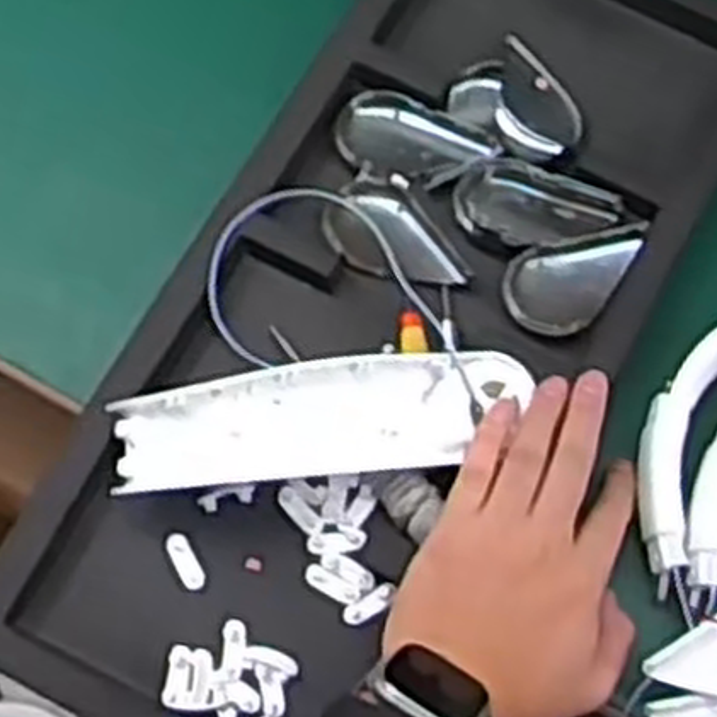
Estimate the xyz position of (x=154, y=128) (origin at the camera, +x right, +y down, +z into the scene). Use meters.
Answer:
(-0.115, -0.131, 0.774)

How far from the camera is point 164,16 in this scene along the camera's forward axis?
79.6cm

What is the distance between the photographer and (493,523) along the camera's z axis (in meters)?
0.61

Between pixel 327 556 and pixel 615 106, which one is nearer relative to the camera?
pixel 327 556

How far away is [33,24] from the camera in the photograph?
79.7 centimetres

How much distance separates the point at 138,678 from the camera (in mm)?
646

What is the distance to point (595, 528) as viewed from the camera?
2.040ft

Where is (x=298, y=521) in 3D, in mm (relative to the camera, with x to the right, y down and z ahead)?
(-29, 80, 655)

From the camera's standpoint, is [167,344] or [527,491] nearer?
[527,491]

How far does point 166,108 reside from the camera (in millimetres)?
778

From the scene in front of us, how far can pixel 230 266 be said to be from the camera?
0.70 m

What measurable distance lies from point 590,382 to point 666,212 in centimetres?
11.2

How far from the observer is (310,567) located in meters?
0.65

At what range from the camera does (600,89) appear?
73.5 centimetres

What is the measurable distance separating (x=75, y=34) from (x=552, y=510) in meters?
0.41

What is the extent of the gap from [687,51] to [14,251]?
387 millimetres

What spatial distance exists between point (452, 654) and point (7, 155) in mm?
391

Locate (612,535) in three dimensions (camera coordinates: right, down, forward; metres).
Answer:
(0.122, 0.085, 0.627)

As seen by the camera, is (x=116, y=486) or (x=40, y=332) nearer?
(x=116, y=486)

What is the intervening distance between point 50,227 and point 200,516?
0.650 feet

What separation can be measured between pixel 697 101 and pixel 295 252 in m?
0.24
